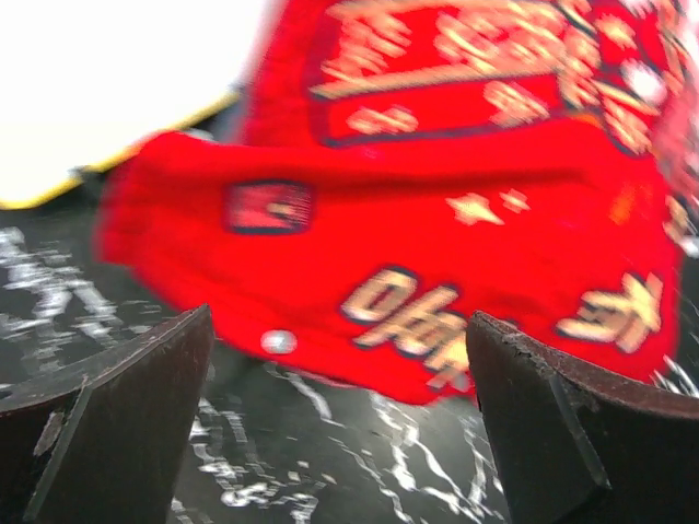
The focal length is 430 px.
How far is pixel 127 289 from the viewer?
1.150 ft

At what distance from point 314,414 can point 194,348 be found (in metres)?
0.247

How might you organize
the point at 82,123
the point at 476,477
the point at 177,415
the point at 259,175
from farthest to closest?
the point at 476,477 > the point at 82,123 > the point at 259,175 > the point at 177,415

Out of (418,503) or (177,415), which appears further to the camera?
(418,503)

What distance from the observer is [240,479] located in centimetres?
33.7

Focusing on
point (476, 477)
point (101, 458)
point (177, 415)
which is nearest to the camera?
point (101, 458)

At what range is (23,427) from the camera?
61 millimetres

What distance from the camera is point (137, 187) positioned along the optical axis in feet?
0.837

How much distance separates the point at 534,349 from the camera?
0.341ft

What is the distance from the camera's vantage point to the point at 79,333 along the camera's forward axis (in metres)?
0.338

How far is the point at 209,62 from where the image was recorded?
1.206ft

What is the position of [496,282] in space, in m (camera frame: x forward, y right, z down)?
(0.240, 0.082, 0.012)

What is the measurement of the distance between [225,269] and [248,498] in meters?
0.202

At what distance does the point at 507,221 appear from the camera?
0.773 feet

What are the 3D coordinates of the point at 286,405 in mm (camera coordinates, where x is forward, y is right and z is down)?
(354, -53, 119)

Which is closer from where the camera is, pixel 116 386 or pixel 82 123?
pixel 116 386

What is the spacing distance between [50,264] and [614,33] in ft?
1.412

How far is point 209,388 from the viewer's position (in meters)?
0.347

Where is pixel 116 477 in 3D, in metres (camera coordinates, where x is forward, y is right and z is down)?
(0.087, -0.048, 0.045)

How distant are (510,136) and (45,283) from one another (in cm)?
36.2

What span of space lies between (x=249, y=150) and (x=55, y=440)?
0.193 meters

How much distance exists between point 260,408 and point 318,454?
6.1 cm

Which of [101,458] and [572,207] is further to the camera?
[572,207]
